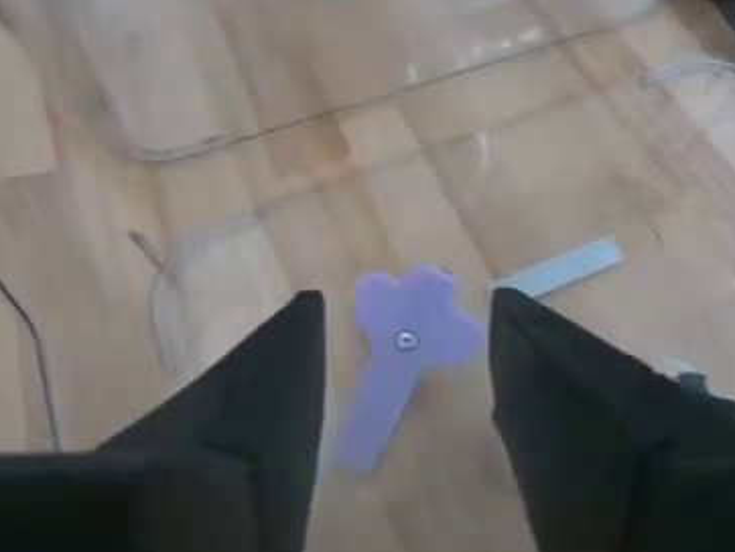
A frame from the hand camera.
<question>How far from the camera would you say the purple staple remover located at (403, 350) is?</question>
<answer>~0.177 m</answer>
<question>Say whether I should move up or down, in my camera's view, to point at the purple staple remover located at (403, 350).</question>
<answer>down</answer>
